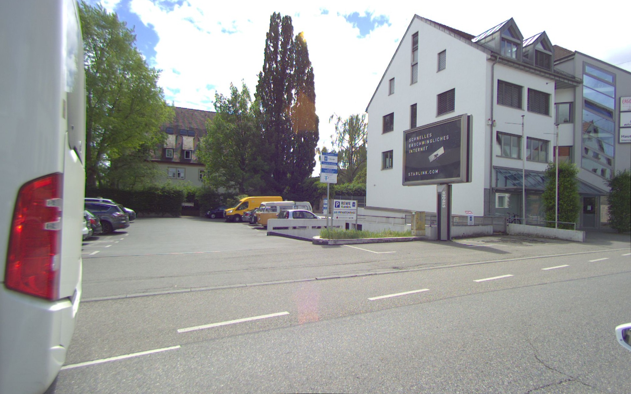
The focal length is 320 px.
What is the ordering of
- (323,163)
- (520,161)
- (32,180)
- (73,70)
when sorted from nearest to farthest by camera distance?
(32,180) < (73,70) < (323,163) < (520,161)

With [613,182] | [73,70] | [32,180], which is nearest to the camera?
[32,180]

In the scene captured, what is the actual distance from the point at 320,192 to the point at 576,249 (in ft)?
96.3

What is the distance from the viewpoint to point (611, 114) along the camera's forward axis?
23371 mm

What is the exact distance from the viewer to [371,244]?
12220mm

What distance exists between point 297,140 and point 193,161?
22661 mm

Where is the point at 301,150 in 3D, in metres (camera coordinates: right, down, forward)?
(-2.28, -6.41, 44.32)

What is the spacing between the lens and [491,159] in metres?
20.6

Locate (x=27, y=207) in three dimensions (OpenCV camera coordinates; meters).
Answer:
(-1.46, 0.04, 1.63)

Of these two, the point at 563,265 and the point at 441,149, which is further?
the point at 441,149

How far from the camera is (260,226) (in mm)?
23156

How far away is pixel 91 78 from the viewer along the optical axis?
71.8 inches

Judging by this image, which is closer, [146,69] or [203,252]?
[146,69]

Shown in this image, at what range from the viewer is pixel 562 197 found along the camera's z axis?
17522mm

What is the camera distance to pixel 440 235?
48.5ft

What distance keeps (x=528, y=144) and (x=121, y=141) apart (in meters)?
26.3

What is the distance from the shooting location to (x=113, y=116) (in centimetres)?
183

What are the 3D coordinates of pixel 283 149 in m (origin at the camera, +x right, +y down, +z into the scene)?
(-4.78, -6.56, 44.61)

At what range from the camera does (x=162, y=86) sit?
1988 mm

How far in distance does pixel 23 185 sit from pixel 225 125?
37.8m

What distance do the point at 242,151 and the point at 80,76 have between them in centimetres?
3871

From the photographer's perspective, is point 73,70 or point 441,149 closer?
point 73,70

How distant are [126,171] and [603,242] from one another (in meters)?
18.4
